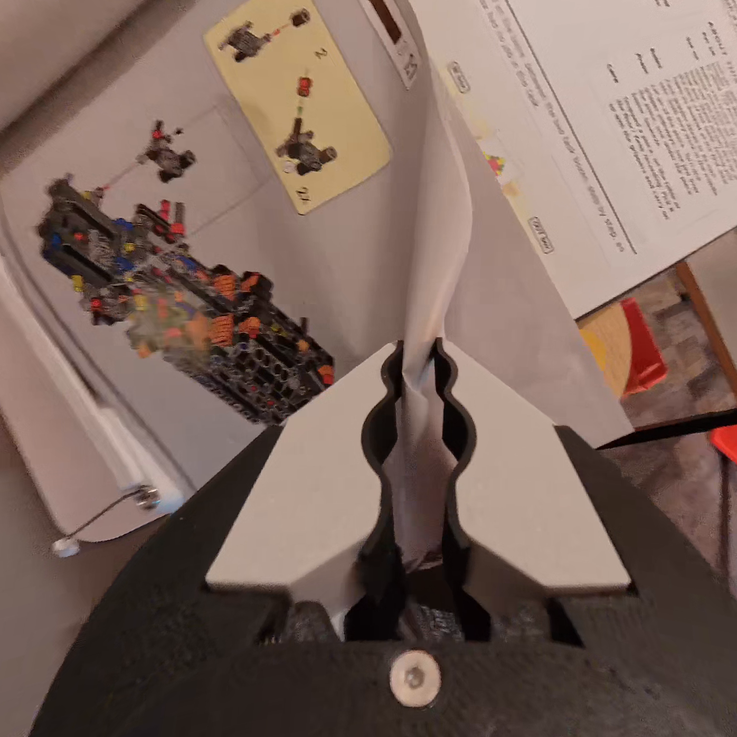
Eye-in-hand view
Q: From the camera, how far is pixel (390, 124)?
A: 17.0 cm
Q: I'm wondering how far pixel (49, 288) is from pixel (351, 529).
A: 19.1 cm
Q: From this vantage point, how far off is pixel (62, 493)?
A: 33.2 cm
Q: How far off is pixel (670, 555) from whoever took this picture?
A: 6.1 cm
Q: Say the depth of pixel (351, 529).
A: 7.1 cm
Q: Estimate the camera's range to pixel (49, 288).
A: 19.9 cm
Q: Which object has the greater depth, pixel (454, 621) or pixel (286, 399)?
A: pixel (454, 621)
Q: Distance, pixel (390, 124) to pixel (670, 555)?
A: 17.0 cm
